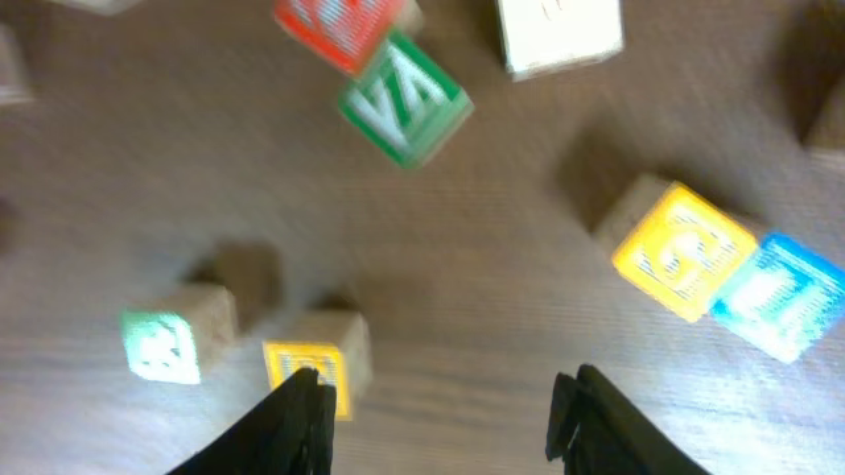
Along the gripper's pointing direction, the blue-faced cube at (779, 304) lies ahead of the fingertips by 0.04 m.
Centering the tool tip on the yellow cube at (688, 246) calls for a sideways translation of 0.08 m to the right.
The end effector reaches the green-faced cube at (405, 104) with its fingertips after moving 0.00 m to the left, 0.05 m up and 0.06 m forward.
